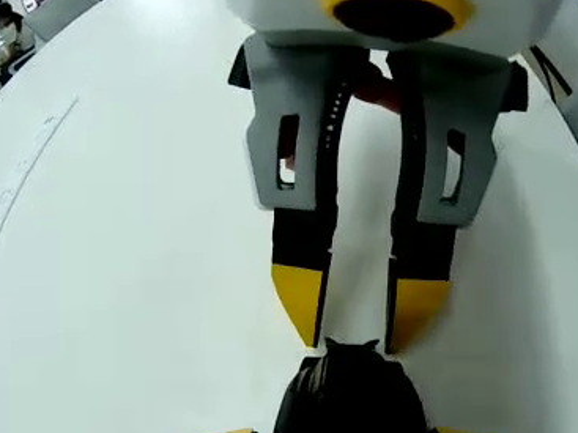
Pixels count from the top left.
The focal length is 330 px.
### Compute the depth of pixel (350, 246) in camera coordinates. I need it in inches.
7.1in

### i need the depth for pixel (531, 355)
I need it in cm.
12.8cm

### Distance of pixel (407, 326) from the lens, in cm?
12.6cm

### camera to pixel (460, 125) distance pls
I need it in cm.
9.9cm

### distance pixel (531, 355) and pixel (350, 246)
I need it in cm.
11.8cm

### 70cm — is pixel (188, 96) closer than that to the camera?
yes

